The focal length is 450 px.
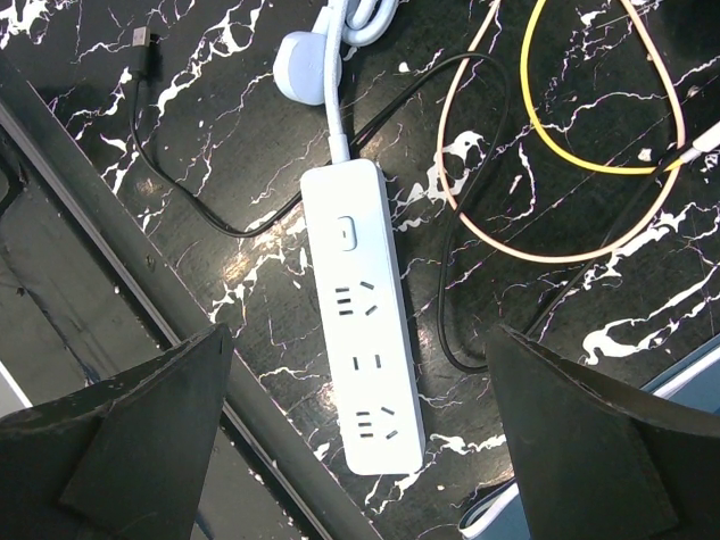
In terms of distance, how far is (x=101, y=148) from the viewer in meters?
0.308

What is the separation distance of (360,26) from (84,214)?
0.233 metres

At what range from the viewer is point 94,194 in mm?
316

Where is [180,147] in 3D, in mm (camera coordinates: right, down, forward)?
(-118, -80, 292)

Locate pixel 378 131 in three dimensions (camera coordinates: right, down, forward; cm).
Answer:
(1.1, -8.1, 26.0)

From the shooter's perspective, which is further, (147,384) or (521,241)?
(521,241)

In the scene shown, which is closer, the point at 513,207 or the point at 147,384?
the point at 147,384

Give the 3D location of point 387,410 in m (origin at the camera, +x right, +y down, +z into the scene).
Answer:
(0.015, 0.077, 0.243)

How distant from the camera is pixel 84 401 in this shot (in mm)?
84

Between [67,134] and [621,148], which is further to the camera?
[67,134]

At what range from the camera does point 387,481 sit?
10.83 inches

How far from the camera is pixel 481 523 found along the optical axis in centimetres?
24.7

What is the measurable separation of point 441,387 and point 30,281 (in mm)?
306

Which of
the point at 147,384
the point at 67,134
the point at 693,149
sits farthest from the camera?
the point at 67,134

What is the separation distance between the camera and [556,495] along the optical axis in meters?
0.093

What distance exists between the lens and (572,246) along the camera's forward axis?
0.781ft

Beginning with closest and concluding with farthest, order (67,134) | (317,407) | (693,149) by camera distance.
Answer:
1. (693,149)
2. (317,407)
3. (67,134)

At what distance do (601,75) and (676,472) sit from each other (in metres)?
0.229

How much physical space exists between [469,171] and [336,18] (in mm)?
106

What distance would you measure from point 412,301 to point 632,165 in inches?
5.38

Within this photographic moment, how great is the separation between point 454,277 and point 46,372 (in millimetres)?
307

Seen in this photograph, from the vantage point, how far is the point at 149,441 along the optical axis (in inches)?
3.62

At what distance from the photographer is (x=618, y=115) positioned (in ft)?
0.747
